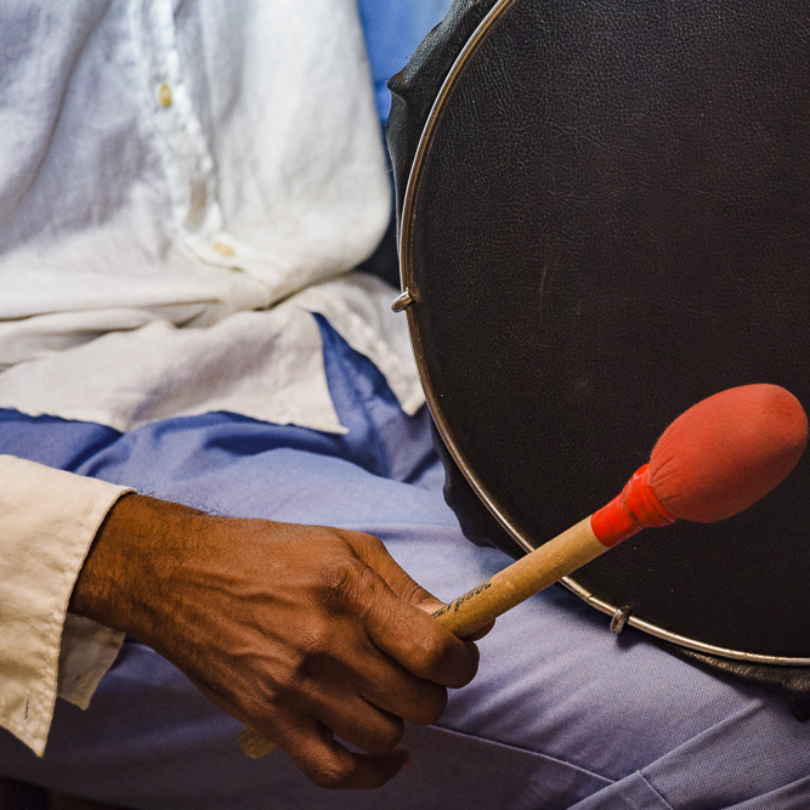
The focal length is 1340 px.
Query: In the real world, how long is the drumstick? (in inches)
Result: 11
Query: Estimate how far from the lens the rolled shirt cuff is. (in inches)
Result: 28
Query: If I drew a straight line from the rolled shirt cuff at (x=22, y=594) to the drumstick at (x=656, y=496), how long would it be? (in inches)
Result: 14
